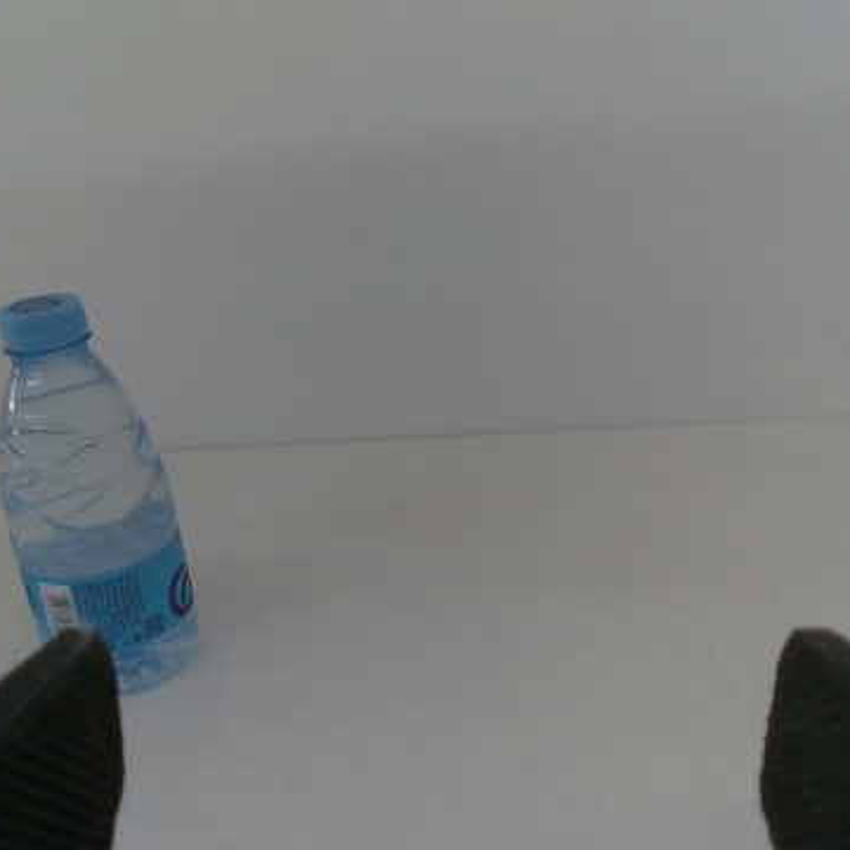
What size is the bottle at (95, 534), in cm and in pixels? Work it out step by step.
True size ~ 16.3 cm
Edge pixels: (41, 296), (130, 689)
Apparent size = sqrt((130 - 41)**2 + (689 - 296)**2) = 403 px
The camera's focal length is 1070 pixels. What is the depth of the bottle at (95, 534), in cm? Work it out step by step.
Depth = focal length * true size / apparent size = 1070 * 16.3 / 403 = 43.3 cm
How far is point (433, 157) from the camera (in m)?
0.58
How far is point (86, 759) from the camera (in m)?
0.11
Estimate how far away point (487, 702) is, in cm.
41.5
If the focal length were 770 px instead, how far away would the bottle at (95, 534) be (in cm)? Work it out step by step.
Depth = focal length * true size / apparent size = 770 * 16.3 / 403 = 31.1 cm
